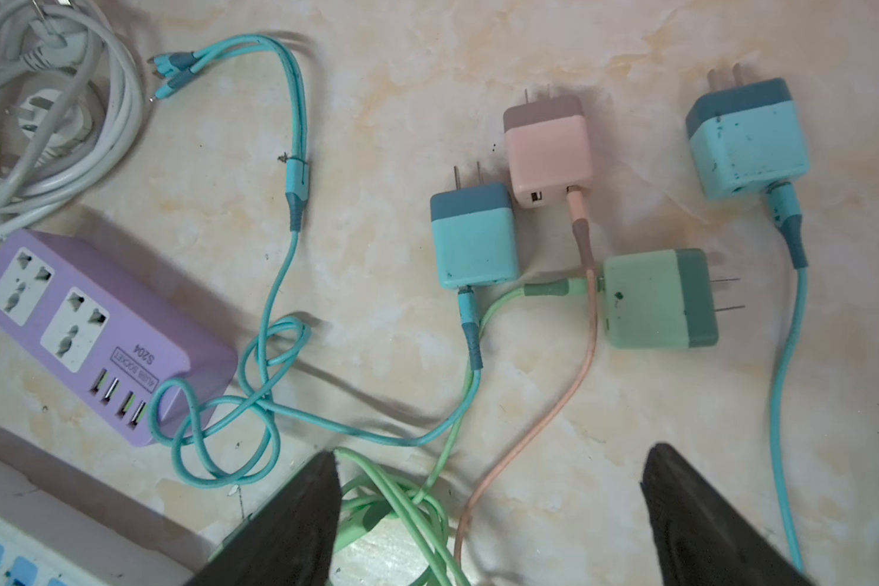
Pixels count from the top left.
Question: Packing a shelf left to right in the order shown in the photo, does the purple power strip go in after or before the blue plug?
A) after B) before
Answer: B

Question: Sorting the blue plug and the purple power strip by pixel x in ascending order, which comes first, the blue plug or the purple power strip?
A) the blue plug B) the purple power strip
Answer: B

